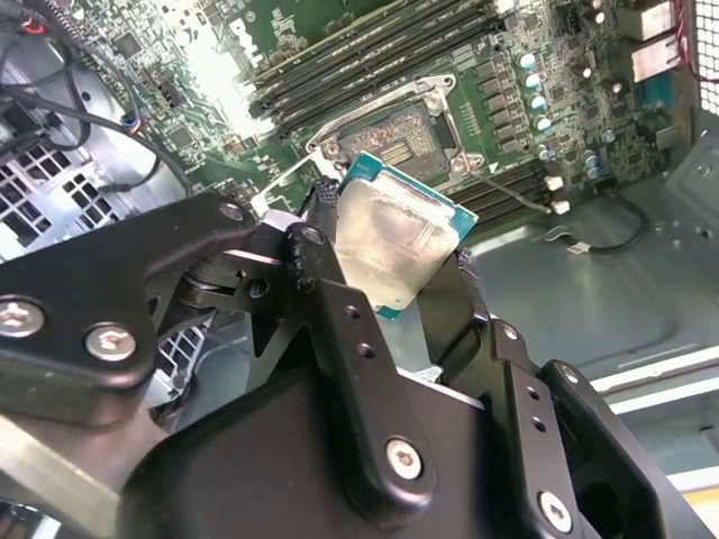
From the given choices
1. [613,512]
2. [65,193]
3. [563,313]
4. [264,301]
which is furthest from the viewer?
[65,193]

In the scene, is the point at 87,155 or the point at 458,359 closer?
the point at 458,359

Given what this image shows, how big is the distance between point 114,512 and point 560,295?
0.26 meters

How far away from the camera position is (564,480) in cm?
7.4

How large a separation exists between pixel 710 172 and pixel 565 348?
0.12m

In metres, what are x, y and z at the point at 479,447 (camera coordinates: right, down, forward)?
(0.022, 0.033, 0.081)

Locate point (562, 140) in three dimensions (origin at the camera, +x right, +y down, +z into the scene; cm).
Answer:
(13.3, -8.2, 28.8)

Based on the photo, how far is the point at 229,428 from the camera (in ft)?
0.20

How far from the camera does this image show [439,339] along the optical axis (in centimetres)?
13.4

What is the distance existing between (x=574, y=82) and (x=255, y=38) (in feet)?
0.63

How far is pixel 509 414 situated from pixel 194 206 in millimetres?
78

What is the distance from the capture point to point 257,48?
0.26 meters

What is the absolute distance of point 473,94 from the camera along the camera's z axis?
272mm

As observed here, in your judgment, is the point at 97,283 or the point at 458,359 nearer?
the point at 97,283

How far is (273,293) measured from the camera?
0.11 meters

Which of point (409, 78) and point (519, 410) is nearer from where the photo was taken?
point (519, 410)

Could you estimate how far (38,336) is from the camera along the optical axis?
0.06 meters

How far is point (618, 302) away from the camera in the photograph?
0.24 meters

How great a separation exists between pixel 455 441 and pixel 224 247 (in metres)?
0.06

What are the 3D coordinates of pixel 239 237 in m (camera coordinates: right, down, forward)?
(-0.026, -0.007, 0.100)

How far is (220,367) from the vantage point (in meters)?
0.37

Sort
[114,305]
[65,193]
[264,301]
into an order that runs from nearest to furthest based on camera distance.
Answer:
[114,305]
[264,301]
[65,193]

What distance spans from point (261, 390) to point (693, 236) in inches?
10.22
